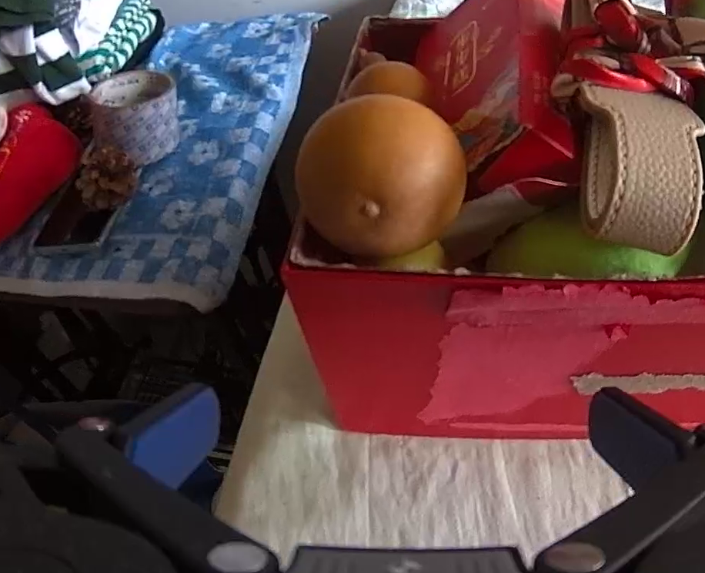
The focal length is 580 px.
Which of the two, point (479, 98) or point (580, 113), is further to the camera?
point (479, 98)

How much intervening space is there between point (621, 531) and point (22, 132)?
548 millimetres

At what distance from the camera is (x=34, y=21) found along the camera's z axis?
45.0 centimetres

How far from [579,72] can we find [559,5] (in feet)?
0.290

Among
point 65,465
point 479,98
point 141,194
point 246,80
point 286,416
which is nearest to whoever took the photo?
point 65,465

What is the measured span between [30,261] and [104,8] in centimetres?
28.9

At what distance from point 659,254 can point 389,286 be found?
87mm

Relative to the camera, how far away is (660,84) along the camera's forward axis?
16.6cm

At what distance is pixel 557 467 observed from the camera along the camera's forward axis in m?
0.251

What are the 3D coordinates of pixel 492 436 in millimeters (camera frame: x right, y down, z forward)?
(66, 73, 265)

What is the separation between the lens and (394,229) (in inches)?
6.97

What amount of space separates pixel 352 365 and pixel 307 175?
8.3 cm

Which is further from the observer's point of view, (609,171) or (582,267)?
(582,267)

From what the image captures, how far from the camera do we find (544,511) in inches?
9.41

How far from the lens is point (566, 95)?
0.581 feet

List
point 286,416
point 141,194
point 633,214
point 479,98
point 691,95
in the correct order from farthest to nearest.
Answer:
1. point 141,194
2. point 286,416
3. point 479,98
4. point 691,95
5. point 633,214

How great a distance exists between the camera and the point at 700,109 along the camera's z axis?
175 mm

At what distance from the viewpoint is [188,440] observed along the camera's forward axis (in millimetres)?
116

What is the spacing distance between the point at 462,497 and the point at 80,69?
533mm

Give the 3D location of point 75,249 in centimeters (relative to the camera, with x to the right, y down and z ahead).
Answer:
(-22.4, -2.6, 42.3)

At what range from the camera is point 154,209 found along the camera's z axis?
0.444m

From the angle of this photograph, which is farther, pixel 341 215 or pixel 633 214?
pixel 341 215

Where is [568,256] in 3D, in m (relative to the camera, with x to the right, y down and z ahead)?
(0.073, -0.010, 0.185)
